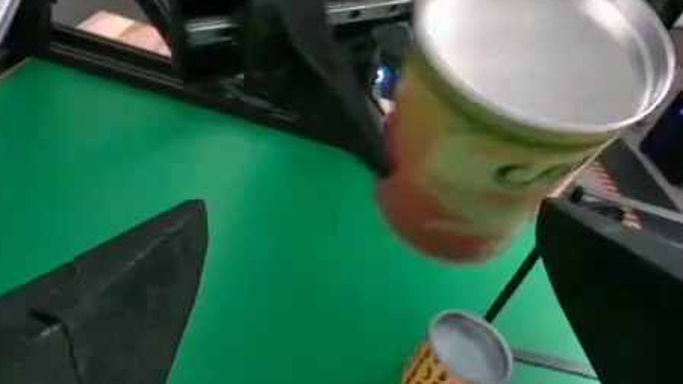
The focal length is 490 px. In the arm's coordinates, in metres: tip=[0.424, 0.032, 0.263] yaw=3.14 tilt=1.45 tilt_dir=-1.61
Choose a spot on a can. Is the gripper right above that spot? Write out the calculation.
Can: at (523, 100)
Going straight down, the gripper lands: below the picture
Error right in the picture ≈ 0.029 m
Error up in the picture ≈ 0.027 m
Picture right, in the arm's axes = (cos(yaw), sin(yaw)) = (cos(3.14), sin(3.14)) = (-1.000, 0.002)
Picture up, in the arm's axes = (-sin(yaw), cos(yaw)) = (-0.002, -1.000)
Move = error right × picture right + error up × picture up = 0.029 × (-1.000, 0.002) + 0.027 × (-0.002, -1.000) = (-0.029, -0.027) m
New position = tip + move = (0.424, 0.032) + (-0.029, -0.027) = (0.395, 0.005) m
Length of the move = √((-0.029)² + (-0.027)²) = 0.040 m
Lined up (within 0.02 m)? 0.040 ≥ 0.02, so no
